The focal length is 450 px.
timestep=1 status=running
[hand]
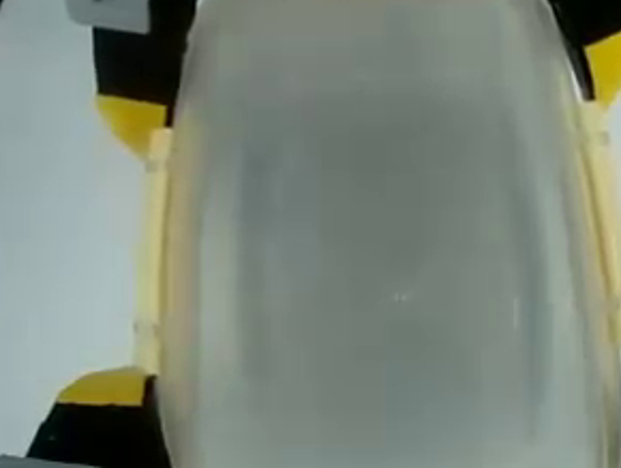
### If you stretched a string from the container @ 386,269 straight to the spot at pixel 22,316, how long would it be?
About 7.2 inches.

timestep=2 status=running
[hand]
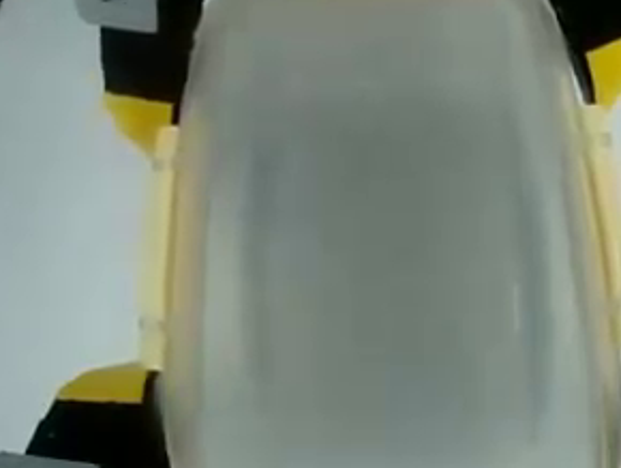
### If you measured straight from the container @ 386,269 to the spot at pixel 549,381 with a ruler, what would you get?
About 2.2 inches.

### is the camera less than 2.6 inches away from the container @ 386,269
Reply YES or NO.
NO.

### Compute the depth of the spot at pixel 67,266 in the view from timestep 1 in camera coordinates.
About 7.6 inches.

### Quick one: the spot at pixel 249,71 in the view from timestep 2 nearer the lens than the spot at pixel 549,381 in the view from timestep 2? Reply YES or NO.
NO.

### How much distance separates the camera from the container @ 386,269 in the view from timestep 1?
About 5.2 inches.

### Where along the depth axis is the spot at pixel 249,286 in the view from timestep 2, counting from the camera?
About 5.0 inches.

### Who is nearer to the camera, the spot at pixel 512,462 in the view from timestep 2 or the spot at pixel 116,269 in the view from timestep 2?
The spot at pixel 512,462 in the view from timestep 2.

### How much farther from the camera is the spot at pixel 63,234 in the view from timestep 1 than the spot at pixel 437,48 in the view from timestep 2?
2.6 inches.

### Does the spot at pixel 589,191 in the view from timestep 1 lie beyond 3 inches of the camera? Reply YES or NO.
YES.

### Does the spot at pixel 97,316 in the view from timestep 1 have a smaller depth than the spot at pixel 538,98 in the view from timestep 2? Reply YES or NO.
NO.

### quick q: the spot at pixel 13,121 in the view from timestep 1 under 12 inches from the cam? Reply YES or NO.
YES.

